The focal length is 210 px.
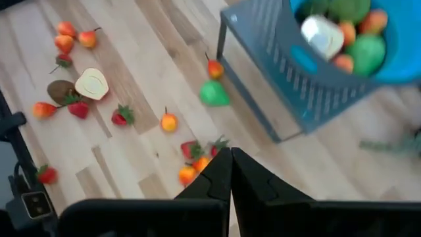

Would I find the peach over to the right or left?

Right

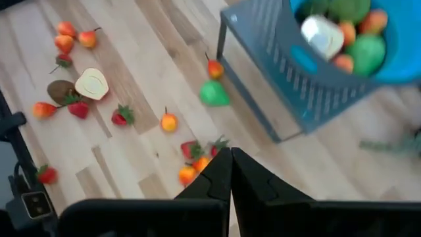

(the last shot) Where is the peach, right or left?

Right

